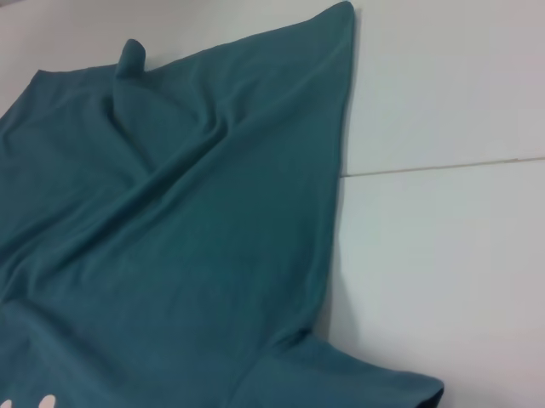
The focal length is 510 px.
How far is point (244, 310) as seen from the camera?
1.124ft

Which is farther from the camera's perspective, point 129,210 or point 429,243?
point 129,210

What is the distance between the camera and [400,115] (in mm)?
430

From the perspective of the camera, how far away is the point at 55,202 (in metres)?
0.506

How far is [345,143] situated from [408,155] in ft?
0.185

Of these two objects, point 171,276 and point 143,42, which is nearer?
point 171,276

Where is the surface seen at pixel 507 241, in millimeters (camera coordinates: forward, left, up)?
(317, -140, -22)

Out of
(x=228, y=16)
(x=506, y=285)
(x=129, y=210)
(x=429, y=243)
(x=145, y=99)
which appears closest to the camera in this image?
(x=506, y=285)

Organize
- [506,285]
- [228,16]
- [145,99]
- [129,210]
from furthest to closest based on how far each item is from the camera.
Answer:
[228,16], [145,99], [129,210], [506,285]

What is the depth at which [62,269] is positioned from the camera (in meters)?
0.432

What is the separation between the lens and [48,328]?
15.22 inches

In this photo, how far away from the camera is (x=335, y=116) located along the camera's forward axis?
456 mm

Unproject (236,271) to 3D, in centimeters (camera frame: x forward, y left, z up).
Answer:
(37.0, 2.9, -4.7)

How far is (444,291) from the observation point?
0.308m

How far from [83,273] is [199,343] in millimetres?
141

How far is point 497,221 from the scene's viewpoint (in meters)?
0.329

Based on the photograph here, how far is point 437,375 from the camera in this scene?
27.7cm

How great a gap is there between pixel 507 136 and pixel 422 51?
0.145 meters

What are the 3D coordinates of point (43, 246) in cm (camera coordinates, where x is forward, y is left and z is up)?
(46.4, 20.8, -3.5)

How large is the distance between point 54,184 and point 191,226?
0.196 metres

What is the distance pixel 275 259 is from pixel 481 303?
138 mm

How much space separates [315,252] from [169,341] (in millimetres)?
115

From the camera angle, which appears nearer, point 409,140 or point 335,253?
point 335,253
